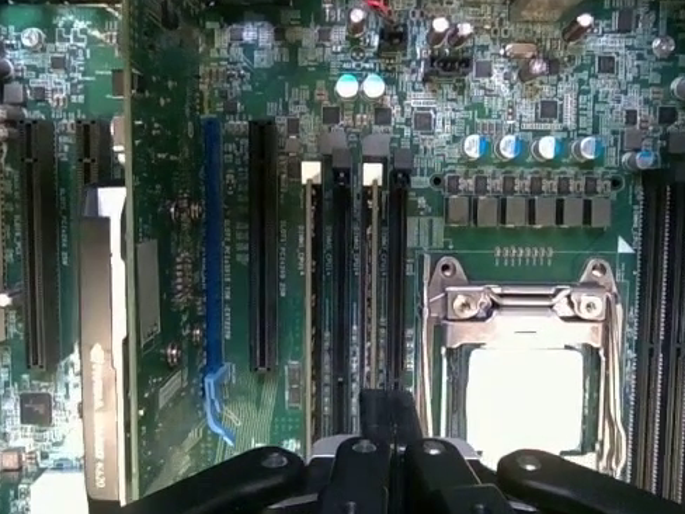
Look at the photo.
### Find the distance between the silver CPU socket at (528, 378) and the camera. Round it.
about 8 in

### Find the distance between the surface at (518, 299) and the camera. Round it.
about 8 in

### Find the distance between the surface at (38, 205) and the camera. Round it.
about 8 in

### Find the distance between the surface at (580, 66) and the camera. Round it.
about 8 in

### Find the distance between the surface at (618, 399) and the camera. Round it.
about 8 in

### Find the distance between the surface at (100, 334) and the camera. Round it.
about 5 in

